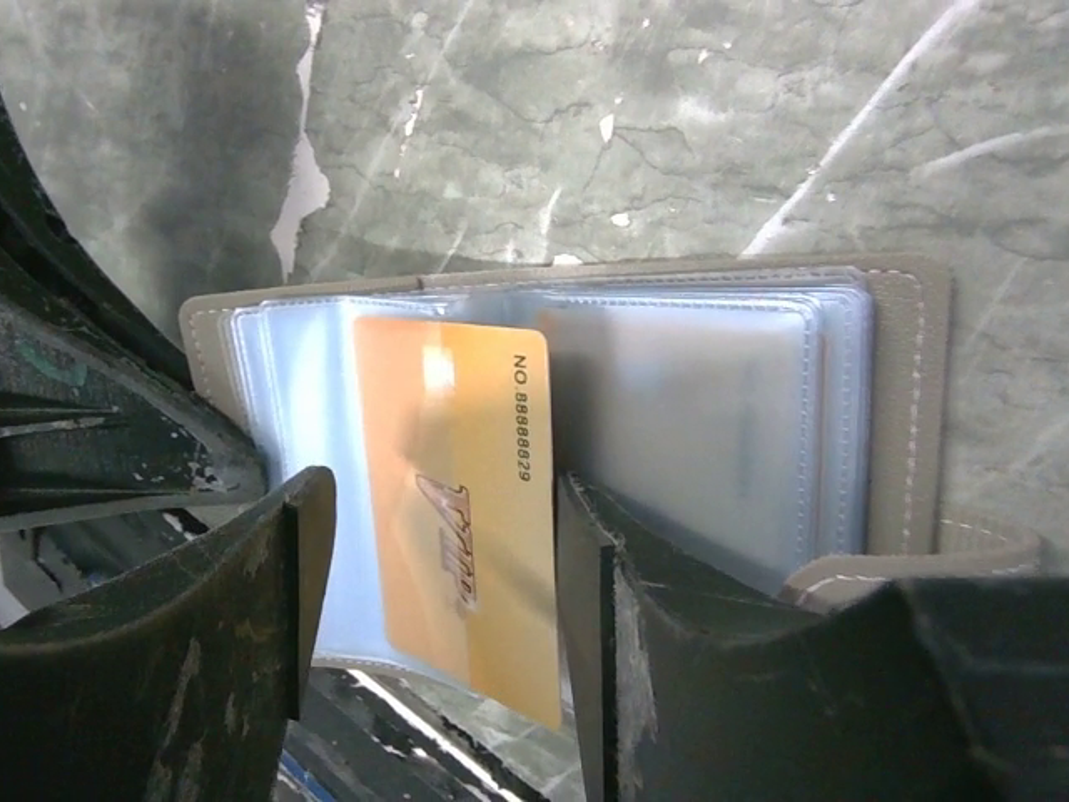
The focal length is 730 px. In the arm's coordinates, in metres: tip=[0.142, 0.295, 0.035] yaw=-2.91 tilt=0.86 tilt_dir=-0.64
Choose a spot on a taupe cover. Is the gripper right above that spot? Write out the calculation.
Taupe cover: pixel (927, 542)
Spot straight below the gripper: (461, 479)
Error right in the image ≈ 0.083 m
Error up in the image ≈ 0.000 m
Image right, in the arm's axes = (cos(yaw), sin(yaw)) = (cos(-2.91), sin(-2.91)) = (-0.973, -0.230)
Image up, in the arm's axes = (-sin(yaw), cos(yaw)) = (0.230, -0.973)
Move = error right × image right + error up × image up = 0.083 × (-0.973, -0.230) + 0.000 × (0.230, -0.973) = (-0.081, -0.019) m
Target = tip + move = (0.142, 0.295) + (-0.081, -0.019) = (0.061, 0.276) m
Distance to move = √((-0.081)² + (-0.019)²) = 0.083 m
Lined up (within 0.02 m)? 0.083 ≥ 0.02, so no
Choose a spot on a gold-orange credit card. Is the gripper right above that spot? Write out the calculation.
Gold-orange credit card: pixel (455, 376)
Spot straight below the gripper: (461, 479)
Error right in the image ≈ -0.002 m
Error up in the image ≈ 0.021 m
Image right, in the arm's axes = (cos(yaw), sin(yaw)) = (cos(-2.91), sin(-2.91)) = (-0.973, -0.230)
Image up, in the arm's axes = (-sin(yaw), cos(yaw)) = (0.230, -0.973)
Move = error right × image right + error up × image up = -0.002 × (-0.973, -0.230) + 0.021 × (0.230, -0.973) = (0.007, -0.020) m
Target = tip + move = (0.142, 0.295) + (0.007, -0.020) = (0.149, 0.275) m
Distance to move = √(0.007² + (-0.020)²) = 0.021 m
Lined up (within 0.02 m)? 0.021 ≥ 0.02, so no
